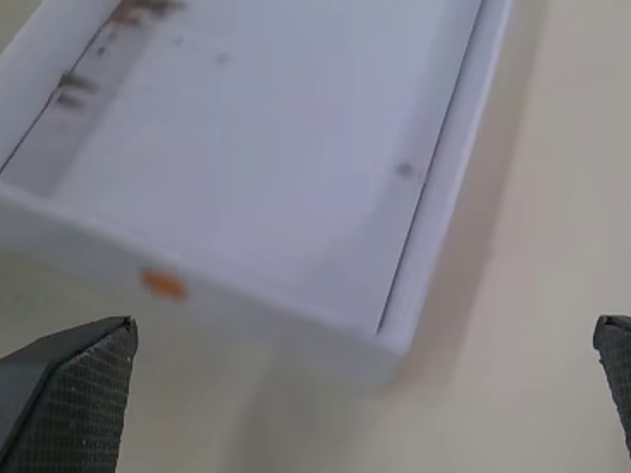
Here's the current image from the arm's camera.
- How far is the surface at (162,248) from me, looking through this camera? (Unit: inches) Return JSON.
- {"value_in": 5.4}
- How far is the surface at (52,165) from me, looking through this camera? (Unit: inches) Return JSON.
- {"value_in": 6.1}
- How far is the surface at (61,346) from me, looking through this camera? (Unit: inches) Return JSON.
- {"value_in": 3.2}
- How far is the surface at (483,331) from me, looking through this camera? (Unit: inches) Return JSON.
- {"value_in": 6.2}
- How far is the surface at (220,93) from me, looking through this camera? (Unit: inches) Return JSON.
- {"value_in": 6.8}
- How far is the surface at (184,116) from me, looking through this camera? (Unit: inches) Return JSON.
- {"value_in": 6.6}
